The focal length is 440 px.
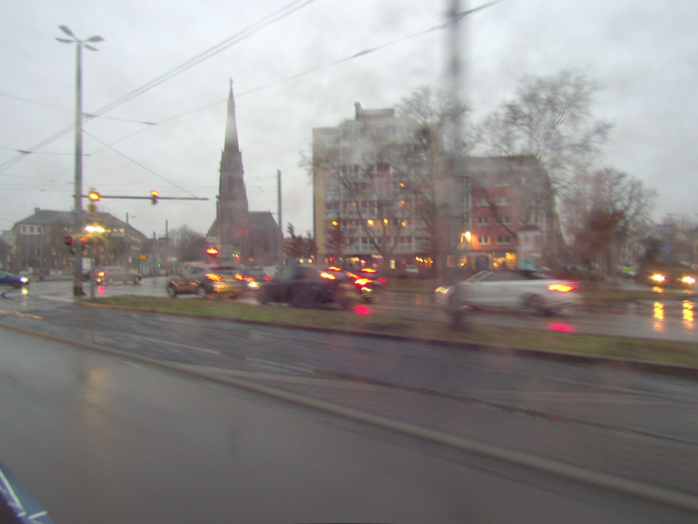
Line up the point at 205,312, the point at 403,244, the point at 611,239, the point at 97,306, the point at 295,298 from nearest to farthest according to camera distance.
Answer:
the point at 205,312 → the point at 295,298 → the point at 97,306 → the point at 611,239 → the point at 403,244

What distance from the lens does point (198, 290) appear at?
62.6 ft

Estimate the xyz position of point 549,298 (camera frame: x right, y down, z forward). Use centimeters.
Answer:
(586, 105, 1276)

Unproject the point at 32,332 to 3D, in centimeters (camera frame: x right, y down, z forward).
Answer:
(-728, 156, 998)

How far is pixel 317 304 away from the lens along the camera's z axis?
14.0 meters

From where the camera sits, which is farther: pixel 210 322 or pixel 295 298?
pixel 295 298

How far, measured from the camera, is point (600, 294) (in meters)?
21.6

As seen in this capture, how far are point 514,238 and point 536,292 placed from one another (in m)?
55.9

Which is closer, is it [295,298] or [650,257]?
[295,298]

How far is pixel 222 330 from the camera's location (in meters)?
10.3

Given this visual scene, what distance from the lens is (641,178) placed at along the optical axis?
1222 inches

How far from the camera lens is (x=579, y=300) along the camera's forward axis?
1306 centimetres

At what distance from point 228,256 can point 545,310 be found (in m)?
49.3

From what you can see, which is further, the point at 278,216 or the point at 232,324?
the point at 278,216

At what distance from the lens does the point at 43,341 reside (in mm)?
9018

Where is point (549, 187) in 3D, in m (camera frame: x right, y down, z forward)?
(15.66, -5.61, 34.01)

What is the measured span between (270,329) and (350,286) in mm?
4641

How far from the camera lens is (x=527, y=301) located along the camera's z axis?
13.3 metres

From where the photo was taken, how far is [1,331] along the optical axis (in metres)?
10.7

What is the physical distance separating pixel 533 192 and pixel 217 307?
33.6 m

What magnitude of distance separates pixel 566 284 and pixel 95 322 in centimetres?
1363

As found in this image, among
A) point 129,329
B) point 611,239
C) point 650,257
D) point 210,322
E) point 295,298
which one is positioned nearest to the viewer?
point 129,329

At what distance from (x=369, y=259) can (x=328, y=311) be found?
178 feet
